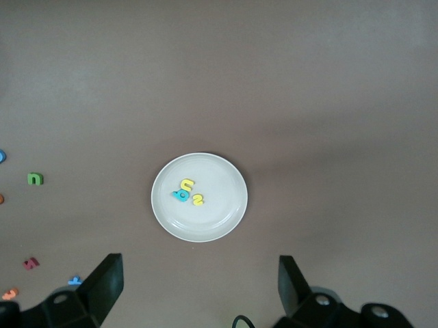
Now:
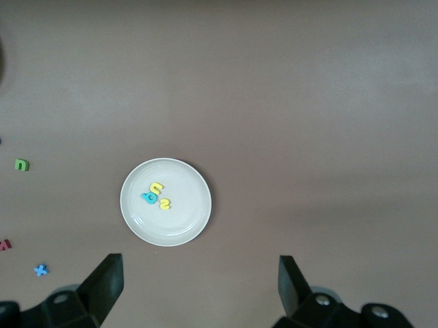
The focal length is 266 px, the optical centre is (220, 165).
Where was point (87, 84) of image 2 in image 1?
[96, 80]
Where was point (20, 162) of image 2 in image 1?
[33, 177]
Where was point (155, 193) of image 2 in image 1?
[187, 189]
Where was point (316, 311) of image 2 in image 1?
on the gripper
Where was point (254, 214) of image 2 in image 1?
[289, 197]
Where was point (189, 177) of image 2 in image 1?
[220, 169]
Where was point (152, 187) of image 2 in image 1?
[183, 184]
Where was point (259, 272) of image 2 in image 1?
[296, 252]
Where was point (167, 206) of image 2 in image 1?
[200, 202]
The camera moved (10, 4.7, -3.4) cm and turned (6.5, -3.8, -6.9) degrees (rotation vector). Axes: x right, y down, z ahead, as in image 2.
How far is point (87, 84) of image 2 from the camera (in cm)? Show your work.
Same point in image 1: (96, 80)
Lens distortion: small
Corrected for the turn = (96, 80) rotated by (-6.5, 3.8, 6.9) degrees = (129, 102)
Parallax in x = 129 - 87 = 42 px
Pixels from centre = 129 - 220 = -91 px
Depth = (focal length * move right - pixels from centre * move ahead) / parallax = (266 * 10 - (-91) * (-3.4)) / 42 = (2660 - 309.4) / 42 = 2350.6 / 42 = 56.0 cm
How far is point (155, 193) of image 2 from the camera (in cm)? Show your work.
Same point in image 1: (187, 189)
Lens distortion: small
Corrected for the turn = (187, 189) rotated by (-6.5, 3.8, 6.9) degrees = (200, 216)
Parallax in x = 200 - 155 = 45 px
Pixels from centre = 200 - 220 = -20 px
Depth = (focal length * move right - pixels from centre * move ahead) / parallax = (266 * 10 - (-20) * (-3.4)) / 45 = (2660 - 68) / 45 = 2592 / 45 = 57.6 cm
